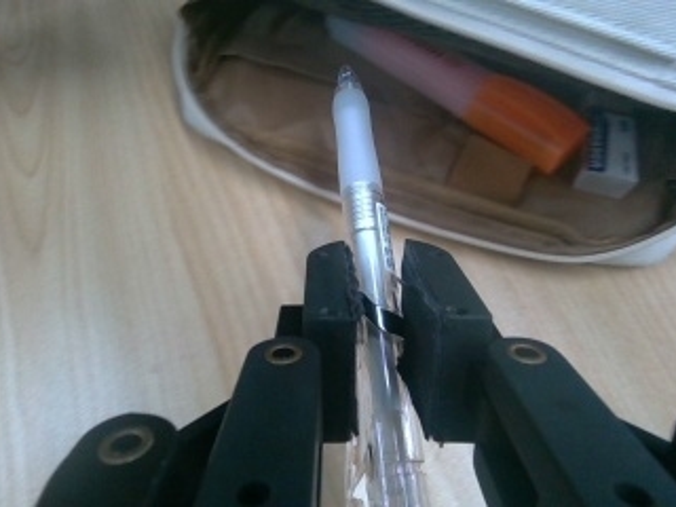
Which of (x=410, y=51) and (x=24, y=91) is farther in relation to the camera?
(x=24, y=91)

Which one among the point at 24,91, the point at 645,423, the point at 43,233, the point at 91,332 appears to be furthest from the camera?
the point at 24,91

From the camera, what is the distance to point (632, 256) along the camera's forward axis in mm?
163

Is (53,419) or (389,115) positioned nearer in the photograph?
(53,419)

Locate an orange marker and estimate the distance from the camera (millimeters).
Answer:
[501,104], 169 millimeters

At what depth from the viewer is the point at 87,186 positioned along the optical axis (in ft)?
0.634

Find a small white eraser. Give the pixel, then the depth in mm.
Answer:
[613,148], 171 mm

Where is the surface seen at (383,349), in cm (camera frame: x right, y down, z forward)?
(0.9, 1.9, 8.9)

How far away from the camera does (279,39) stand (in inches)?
8.47

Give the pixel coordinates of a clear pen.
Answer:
(362, 184)

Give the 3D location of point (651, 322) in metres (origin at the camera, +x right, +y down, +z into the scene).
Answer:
(0.107, 0.023, 0.156)

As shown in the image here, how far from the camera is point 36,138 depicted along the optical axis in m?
0.207

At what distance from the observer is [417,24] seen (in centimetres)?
14.4

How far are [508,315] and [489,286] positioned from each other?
0.040 feet

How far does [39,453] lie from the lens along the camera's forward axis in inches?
5.72

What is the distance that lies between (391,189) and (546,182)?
2.26 inches

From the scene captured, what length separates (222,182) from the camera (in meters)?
0.190

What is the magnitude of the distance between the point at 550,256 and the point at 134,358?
0.149m

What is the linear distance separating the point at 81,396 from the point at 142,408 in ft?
0.073

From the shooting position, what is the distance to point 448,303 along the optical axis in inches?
2.92

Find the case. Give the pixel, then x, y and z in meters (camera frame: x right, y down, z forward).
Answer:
(438,159), at (0.040, -0.038, 0.184)
